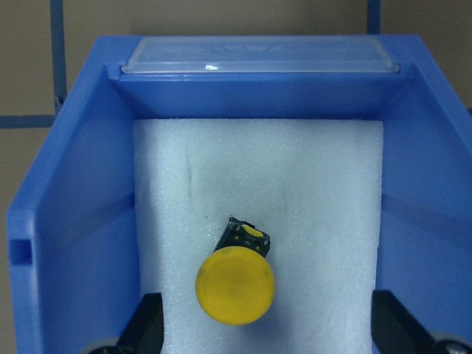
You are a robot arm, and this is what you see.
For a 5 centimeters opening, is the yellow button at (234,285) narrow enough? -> yep
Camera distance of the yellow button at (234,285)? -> around 16.3 centimeters
